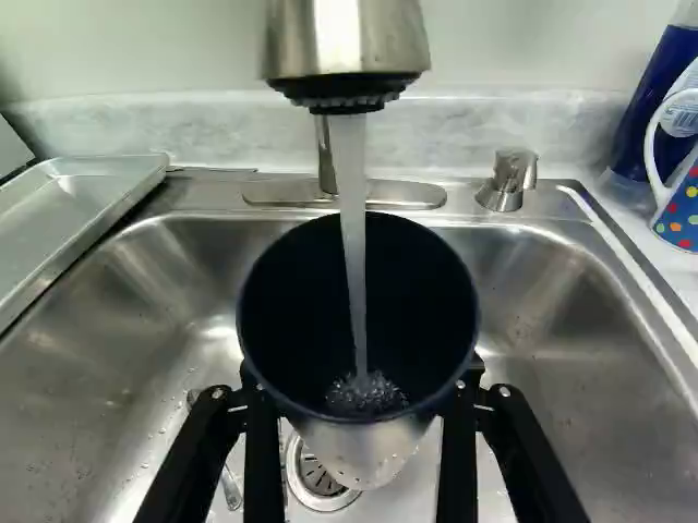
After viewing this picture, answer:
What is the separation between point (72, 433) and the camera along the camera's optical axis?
0.853 ft

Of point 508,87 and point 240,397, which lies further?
point 508,87

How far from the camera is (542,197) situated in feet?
1.07

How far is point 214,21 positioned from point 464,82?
1.024 ft

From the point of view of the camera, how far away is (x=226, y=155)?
39.1cm

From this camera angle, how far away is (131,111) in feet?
1.18

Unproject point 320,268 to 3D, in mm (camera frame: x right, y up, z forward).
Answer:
(-20, 2, 136)

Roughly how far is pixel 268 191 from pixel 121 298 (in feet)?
0.76

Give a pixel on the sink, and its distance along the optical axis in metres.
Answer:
(110, 339), 0.314 metres

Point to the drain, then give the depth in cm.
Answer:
(319, 475), 31.1 cm

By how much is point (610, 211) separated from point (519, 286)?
0.14 meters

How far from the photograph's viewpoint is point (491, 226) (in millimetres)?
296

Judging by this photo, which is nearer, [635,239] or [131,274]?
[635,239]

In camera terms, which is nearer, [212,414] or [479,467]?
[212,414]

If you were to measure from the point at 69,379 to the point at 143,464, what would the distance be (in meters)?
0.13

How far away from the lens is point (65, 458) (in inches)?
9.99

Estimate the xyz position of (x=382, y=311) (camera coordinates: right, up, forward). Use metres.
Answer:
(0.014, -0.023, 0.157)

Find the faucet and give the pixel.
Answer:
(347, 45)

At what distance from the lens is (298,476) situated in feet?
1.01

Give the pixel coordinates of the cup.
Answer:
(359, 316)

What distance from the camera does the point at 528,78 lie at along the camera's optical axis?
12.55 inches
